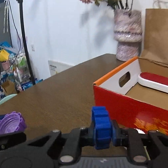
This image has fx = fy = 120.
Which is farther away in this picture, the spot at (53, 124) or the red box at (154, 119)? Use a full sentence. Between the spot at (53, 124) and the red box at (154, 119), the object deeper in the scene is the spot at (53, 124).
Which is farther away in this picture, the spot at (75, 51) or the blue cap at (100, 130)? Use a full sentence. Between the spot at (75, 51) and the blue cap at (100, 130), the object deeper in the scene is the spot at (75, 51).
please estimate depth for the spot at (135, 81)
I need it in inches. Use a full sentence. The depth of the spot at (135, 81) is 13.3in.
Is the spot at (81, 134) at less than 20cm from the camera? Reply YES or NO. YES
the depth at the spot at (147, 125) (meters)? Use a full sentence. The spot at (147, 125) is at a depth of 0.172m.
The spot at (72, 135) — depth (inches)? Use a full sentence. The camera is separated from the spot at (72, 135) by 3.2in.
